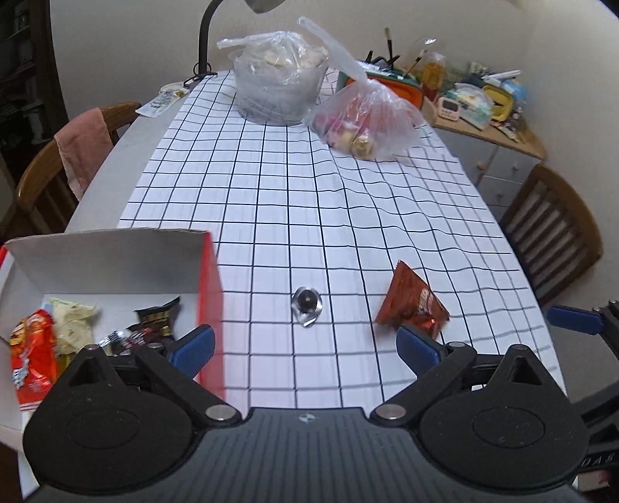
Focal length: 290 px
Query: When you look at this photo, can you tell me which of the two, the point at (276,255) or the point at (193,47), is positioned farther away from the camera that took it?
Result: point at (193,47)
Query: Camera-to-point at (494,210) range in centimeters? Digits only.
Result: 99
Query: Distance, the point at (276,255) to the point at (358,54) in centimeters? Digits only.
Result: 82
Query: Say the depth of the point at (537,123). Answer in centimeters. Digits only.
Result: 79
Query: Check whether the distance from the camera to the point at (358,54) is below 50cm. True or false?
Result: False.
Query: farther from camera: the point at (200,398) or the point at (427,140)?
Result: point at (427,140)
